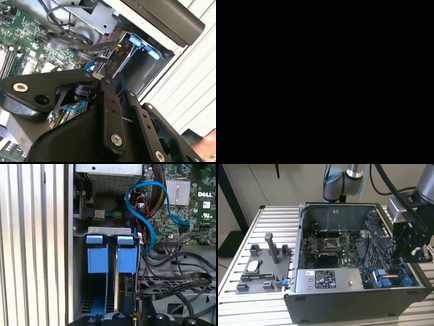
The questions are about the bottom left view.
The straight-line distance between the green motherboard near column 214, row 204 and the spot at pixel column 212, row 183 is 0.037 m.
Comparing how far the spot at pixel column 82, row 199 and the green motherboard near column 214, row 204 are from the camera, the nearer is the spot at pixel column 82, row 199.
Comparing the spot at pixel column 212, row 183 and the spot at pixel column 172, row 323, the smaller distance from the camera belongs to the spot at pixel column 172, row 323.
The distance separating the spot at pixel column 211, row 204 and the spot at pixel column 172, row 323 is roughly 0.297 m.
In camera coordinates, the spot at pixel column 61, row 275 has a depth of 0.355 m.
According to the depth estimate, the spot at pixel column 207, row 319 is 0.264 m from the camera.
